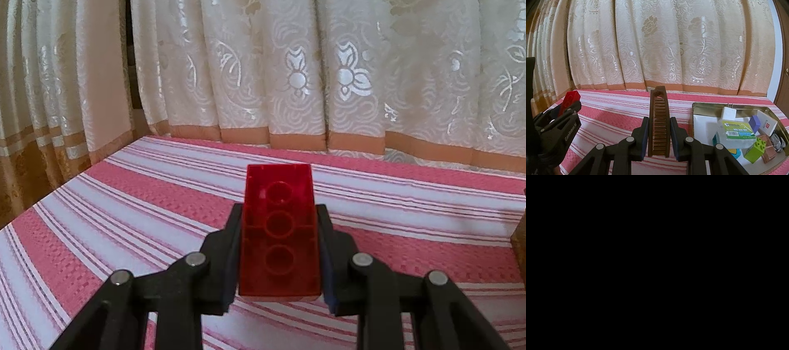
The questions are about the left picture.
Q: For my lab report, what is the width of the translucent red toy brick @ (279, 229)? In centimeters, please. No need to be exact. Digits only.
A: 3
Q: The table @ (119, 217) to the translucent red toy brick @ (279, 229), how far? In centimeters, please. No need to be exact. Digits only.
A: 25
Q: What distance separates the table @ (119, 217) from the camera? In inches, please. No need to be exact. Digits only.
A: 10
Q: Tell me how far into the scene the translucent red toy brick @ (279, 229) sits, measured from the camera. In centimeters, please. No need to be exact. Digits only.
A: 10
